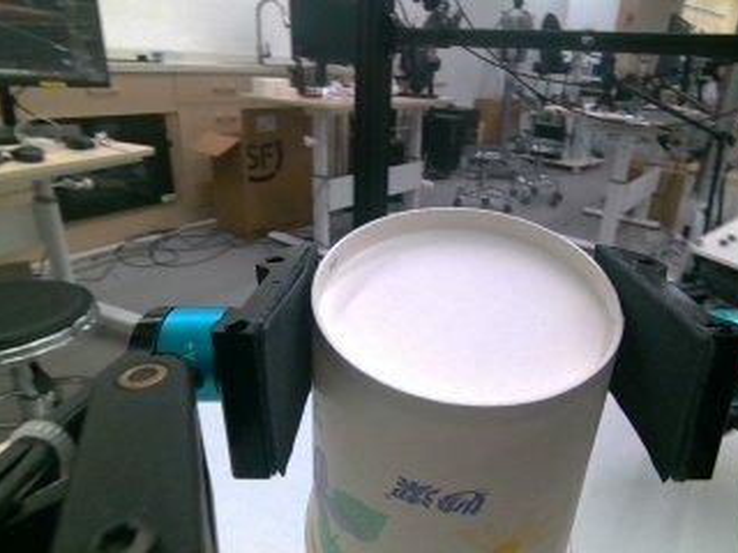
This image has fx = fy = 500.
From where this photo was taken, how far away is the spot at pixel (407, 180)?
A. 0.77 metres
B. 2.72 metres
C. 1.79 metres
D. 1.18 metres
B
Depth comparison between the spot at pixel (194, 256) and the spot at pixel (104, 298): which is farther?
A. the spot at pixel (194, 256)
B. the spot at pixel (104, 298)
A
How far away from the viewer does the spot at pixel (284, 164) sit?
A. 5.73 metres
B. 2.68 metres
C. 1.26 metres
D. 12.25 metres
B
whats closer to the camera the spot at pixel (425, 150) or the spot at pixel (217, 247)
A. the spot at pixel (425, 150)
B. the spot at pixel (217, 247)
B
How far is the spot at pixel (98, 268) from me, looking through this camera?
A. 4.81 metres
B. 2.32 metres
C. 3.34 metres
B
